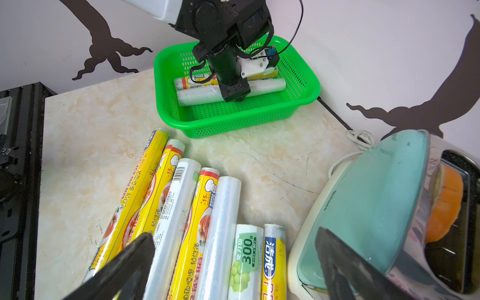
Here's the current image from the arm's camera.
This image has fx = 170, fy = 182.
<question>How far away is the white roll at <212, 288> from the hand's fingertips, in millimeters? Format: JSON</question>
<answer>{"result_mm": 210}</answer>
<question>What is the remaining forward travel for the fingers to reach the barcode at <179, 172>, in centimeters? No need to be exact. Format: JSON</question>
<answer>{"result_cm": 21}</answer>
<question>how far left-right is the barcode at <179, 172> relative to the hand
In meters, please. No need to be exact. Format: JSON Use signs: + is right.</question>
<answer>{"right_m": -0.11}</answer>
